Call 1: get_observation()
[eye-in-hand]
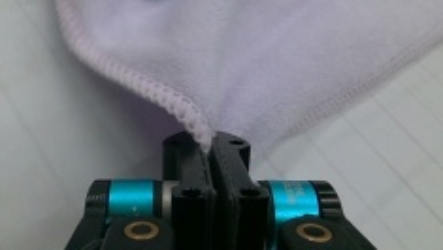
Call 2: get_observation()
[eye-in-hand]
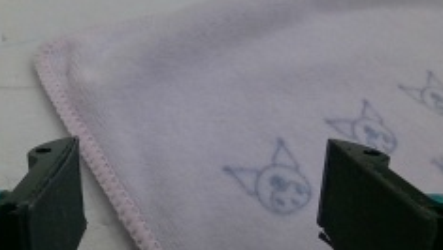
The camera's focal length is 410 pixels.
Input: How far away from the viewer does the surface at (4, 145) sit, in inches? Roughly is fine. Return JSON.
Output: {"estimate_in": 5}
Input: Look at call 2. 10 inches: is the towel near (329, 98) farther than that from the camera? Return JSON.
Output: {"estimate": false}
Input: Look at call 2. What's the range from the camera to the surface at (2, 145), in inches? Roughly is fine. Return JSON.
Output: {"estimate_in": 5}
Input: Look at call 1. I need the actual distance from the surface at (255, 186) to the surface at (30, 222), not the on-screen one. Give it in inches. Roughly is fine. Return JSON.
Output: {"estimate_in": 2}
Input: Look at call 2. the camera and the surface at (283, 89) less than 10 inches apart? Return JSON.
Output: {"estimate": true}
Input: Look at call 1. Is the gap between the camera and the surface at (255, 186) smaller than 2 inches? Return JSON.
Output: {"estimate": false}
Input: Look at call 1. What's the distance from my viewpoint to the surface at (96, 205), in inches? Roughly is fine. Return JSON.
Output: {"estimate_in": 3}
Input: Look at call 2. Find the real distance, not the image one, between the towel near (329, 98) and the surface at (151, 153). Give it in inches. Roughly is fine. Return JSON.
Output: {"estimate_in": 3}
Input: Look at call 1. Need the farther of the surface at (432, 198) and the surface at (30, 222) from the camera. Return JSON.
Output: {"estimate": "surface at (432, 198)"}
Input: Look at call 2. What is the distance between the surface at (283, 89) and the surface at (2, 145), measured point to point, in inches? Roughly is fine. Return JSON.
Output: {"estimate_in": 4}
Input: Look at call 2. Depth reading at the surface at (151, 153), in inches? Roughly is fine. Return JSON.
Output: {"estimate_in": 5}
